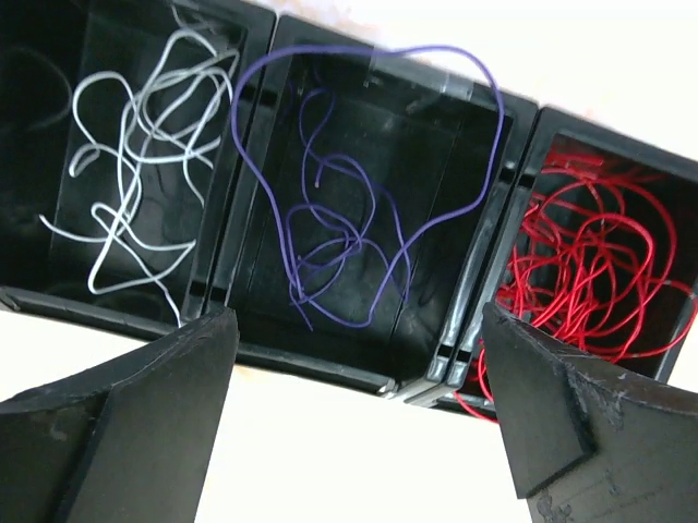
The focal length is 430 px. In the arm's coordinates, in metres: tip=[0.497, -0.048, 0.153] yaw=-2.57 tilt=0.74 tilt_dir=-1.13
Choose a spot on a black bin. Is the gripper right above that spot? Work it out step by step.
Black bin: pixel (418, 124)
Spot straight below the gripper: (336, 264)
Error right in the picture ≈ 0.050 m
Error up in the picture ≈ 0.087 m
Picture right, in the arm's axes = (cos(yaw), sin(yaw)) = (cos(-2.57), sin(-2.57)) = (-0.841, -0.541)
Picture up, in the arm's axes = (-sin(yaw), cos(yaw)) = (0.541, -0.841)
Move = error right × picture right + error up × picture up = 0.050 × (-0.841, -0.541) + 0.087 × (0.541, -0.841) = (0.005, -0.100) m
Target = tip + move = (0.497, -0.048) + (0.005, -0.100) = (0.502, -0.148) m
Length of the move = √(0.005² + (-0.100)²) = 0.100 m
Lined up (within 0.02 m)? 0.100 ≥ 0.02, so no
